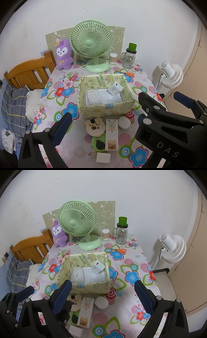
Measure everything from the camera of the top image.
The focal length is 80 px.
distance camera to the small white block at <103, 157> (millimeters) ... 193
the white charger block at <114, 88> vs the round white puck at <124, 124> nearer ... round white puck
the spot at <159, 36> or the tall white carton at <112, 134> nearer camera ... tall white carton at <112, 134>
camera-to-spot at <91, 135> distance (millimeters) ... 253
